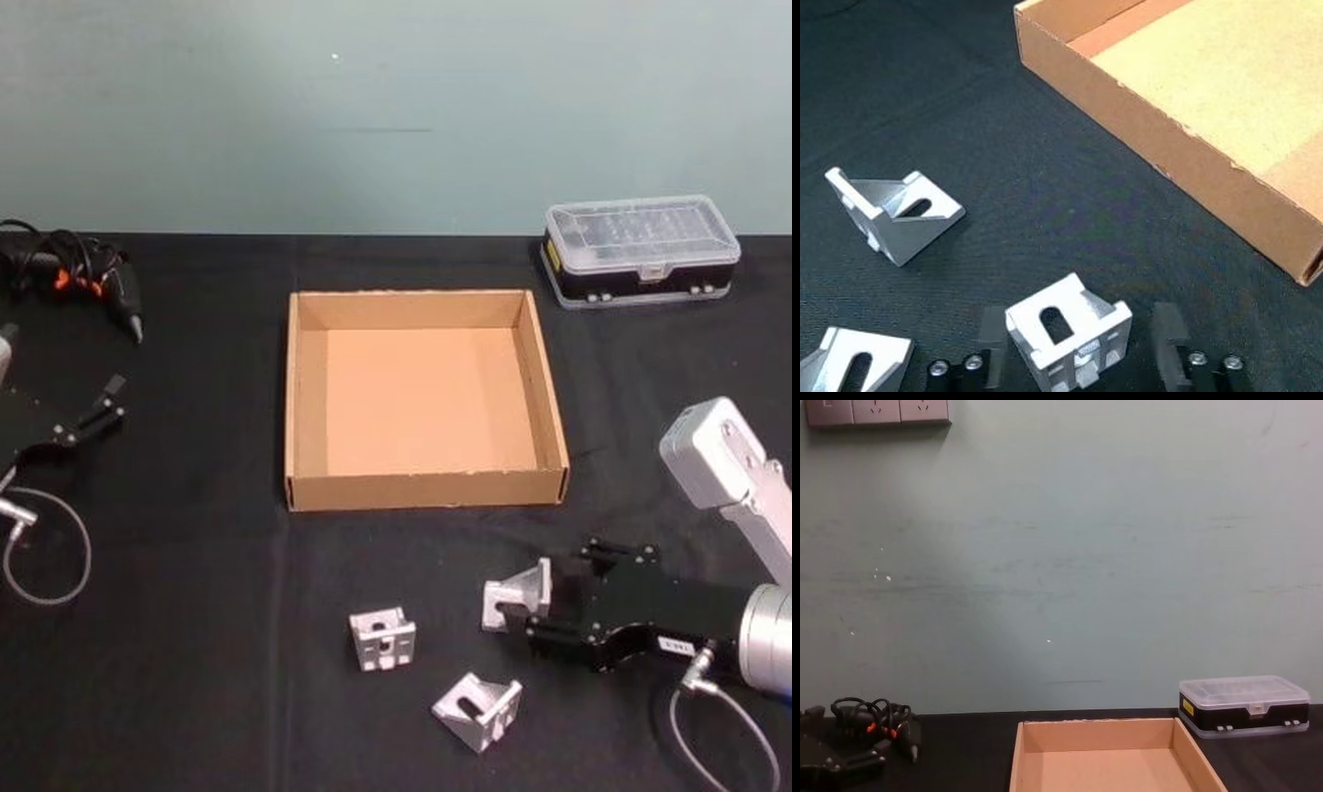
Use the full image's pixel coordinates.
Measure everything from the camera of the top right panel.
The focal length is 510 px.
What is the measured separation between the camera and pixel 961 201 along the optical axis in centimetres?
24.6

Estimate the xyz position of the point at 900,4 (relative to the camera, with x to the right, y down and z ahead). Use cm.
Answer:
(-11.7, -13.9, 35.1)

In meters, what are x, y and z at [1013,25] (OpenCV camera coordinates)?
(-0.032, -0.116, 0.333)

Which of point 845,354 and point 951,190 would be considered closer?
point 845,354

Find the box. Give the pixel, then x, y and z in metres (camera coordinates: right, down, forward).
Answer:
(1173,141), at (0.051, -0.025, 0.231)

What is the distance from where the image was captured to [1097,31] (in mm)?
323

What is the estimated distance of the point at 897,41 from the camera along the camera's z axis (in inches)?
12.79

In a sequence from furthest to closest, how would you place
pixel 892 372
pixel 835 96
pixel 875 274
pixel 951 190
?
pixel 835 96
pixel 951 190
pixel 875 274
pixel 892 372

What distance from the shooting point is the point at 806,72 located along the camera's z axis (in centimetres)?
30.8

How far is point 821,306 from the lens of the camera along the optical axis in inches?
8.49

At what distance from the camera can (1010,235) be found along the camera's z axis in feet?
0.77

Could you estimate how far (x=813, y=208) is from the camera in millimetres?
246

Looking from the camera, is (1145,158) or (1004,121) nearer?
(1145,158)

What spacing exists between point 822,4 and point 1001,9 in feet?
0.44

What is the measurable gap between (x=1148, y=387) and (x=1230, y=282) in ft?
0.19

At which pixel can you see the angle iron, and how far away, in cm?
(1069, 340), 15.5 cm

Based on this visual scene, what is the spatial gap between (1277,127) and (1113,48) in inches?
4.26

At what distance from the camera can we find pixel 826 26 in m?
0.34

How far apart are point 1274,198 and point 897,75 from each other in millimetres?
226
